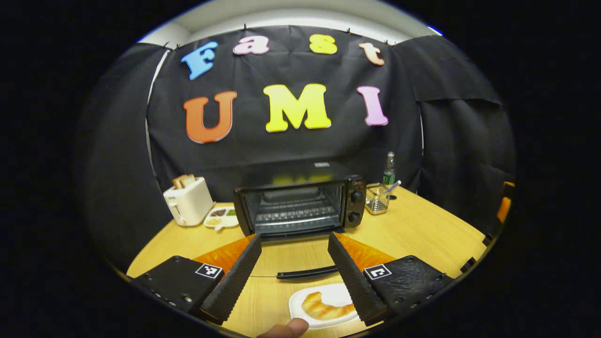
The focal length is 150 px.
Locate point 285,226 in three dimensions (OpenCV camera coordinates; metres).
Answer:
(-0.034, 0.164, 0.371)

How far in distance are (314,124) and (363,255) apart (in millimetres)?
729

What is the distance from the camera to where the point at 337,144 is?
743 millimetres

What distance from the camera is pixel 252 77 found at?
62.2 cm

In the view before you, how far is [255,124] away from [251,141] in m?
0.097

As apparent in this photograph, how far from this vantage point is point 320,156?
0.741 m

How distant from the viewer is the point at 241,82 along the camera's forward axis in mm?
618

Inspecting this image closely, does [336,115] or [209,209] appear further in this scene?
[336,115]

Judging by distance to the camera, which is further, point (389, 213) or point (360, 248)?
point (389, 213)

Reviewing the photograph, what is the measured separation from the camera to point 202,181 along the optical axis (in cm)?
52.5

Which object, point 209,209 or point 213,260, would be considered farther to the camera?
point 209,209

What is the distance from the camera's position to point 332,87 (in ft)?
2.318

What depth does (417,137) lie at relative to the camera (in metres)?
0.720

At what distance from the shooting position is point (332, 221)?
1.252ft

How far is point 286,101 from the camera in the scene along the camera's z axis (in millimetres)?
687

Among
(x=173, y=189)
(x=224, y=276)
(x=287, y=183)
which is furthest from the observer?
(x=173, y=189)

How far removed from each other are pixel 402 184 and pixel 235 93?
3.759 ft

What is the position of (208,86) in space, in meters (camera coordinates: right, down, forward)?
(-0.493, -0.533, 0.579)

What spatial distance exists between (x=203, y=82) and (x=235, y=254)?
93.0 cm

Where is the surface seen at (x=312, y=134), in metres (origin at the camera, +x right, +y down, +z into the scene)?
(0.073, -0.209, 0.724)

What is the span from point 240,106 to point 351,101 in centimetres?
59.5

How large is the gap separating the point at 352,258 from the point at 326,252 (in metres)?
0.266

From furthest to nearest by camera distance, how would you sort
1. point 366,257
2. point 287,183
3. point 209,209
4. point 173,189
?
point 209,209 > point 173,189 > point 287,183 > point 366,257
